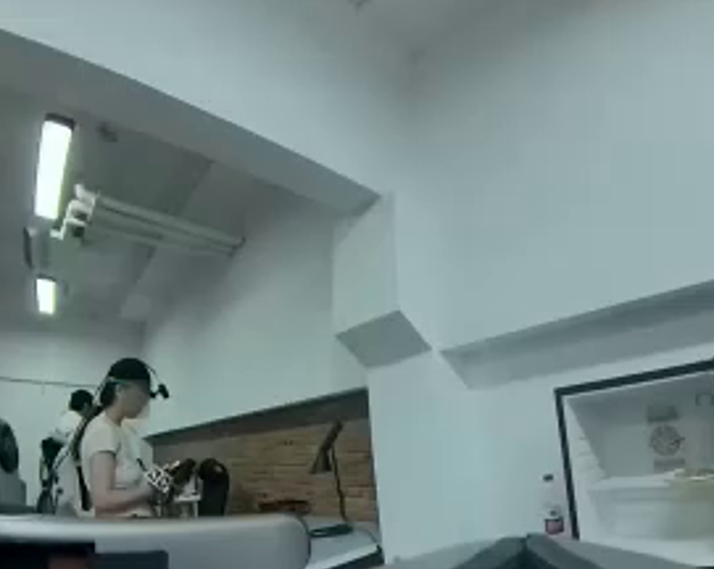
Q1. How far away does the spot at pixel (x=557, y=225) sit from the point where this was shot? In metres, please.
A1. About 1.153 metres

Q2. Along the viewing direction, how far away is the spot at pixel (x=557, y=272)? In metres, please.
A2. About 1.114 metres

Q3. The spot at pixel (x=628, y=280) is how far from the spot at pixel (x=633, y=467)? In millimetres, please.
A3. About 530 millimetres

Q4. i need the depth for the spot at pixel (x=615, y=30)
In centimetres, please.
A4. About 115.0 centimetres

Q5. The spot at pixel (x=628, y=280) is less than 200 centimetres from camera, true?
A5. Yes

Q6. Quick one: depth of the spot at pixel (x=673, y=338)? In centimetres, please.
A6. About 88.0 centimetres

